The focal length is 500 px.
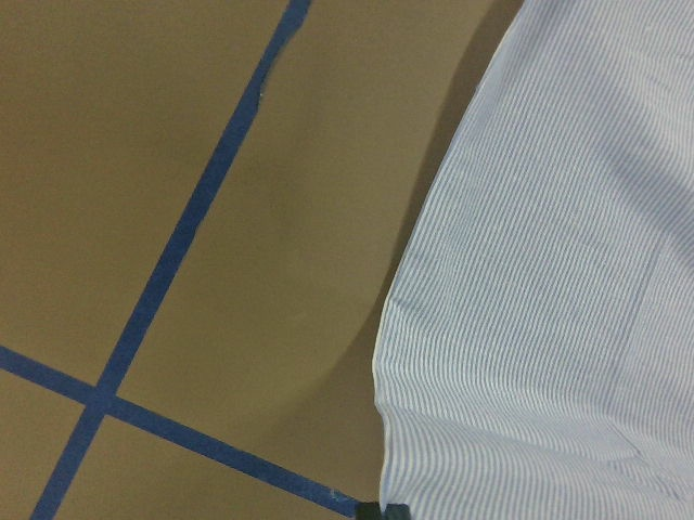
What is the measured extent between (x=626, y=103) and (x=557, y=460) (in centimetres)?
18.1

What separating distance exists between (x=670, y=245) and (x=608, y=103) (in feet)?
0.26

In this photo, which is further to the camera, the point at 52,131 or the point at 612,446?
the point at 612,446

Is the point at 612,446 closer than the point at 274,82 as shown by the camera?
No

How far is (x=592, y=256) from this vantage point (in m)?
0.25

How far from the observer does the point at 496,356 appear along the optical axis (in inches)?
9.84

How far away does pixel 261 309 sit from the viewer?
24.2 centimetres

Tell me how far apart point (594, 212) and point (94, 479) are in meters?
0.27

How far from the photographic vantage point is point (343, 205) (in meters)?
0.24

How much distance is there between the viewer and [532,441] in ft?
0.82

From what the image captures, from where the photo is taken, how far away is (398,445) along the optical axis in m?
0.20

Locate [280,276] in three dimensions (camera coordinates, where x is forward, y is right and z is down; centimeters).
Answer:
(24.2, -3.2, 0.7)

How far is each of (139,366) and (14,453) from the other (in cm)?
6.7

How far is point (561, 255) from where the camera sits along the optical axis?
0.25 meters

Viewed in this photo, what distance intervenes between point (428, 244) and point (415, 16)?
11.0 cm

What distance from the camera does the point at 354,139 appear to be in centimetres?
24.2

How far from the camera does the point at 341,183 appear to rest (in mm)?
242

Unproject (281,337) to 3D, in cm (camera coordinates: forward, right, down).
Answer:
(24.4, -3.2, 3.6)

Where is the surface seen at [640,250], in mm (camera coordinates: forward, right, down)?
(256, 149, -6)

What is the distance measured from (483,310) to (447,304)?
0.02 m

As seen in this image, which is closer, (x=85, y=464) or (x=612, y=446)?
(x=85, y=464)
